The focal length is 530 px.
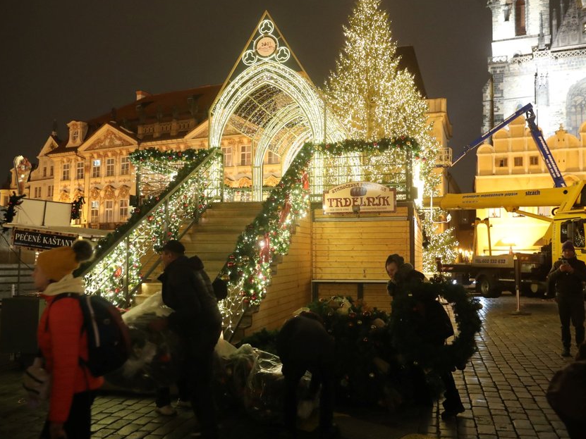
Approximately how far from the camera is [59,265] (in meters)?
3.31

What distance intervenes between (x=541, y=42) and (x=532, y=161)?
22766mm

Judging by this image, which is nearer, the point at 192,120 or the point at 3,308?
the point at 3,308

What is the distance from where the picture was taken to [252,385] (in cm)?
554

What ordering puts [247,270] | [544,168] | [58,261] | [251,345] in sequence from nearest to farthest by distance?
[58,261]
[251,345]
[247,270]
[544,168]

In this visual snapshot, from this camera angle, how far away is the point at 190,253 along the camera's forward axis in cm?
1083

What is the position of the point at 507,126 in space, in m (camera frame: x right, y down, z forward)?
(16.20, -7.04, 40.15)

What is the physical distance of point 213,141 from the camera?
15.0m

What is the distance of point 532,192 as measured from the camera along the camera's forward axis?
71.4ft

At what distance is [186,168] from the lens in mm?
12533

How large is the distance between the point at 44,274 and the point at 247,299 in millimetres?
5424

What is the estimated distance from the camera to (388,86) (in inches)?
924

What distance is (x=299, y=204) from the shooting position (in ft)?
40.1

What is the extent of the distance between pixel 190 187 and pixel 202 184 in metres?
0.55

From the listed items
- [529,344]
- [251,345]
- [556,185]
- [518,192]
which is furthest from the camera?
[556,185]

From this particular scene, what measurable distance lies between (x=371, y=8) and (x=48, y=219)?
16295 millimetres

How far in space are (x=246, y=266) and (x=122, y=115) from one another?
51.5 metres

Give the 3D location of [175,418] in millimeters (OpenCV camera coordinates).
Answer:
(-1254, 2118, 5660)

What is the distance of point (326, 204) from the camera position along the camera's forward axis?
42.7 ft

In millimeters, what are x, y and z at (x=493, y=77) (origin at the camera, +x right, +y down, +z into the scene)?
(20678, -14658, 54692)

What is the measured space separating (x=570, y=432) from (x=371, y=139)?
70.3 ft

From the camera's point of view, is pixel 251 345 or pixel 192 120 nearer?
pixel 251 345

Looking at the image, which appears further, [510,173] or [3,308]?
[510,173]
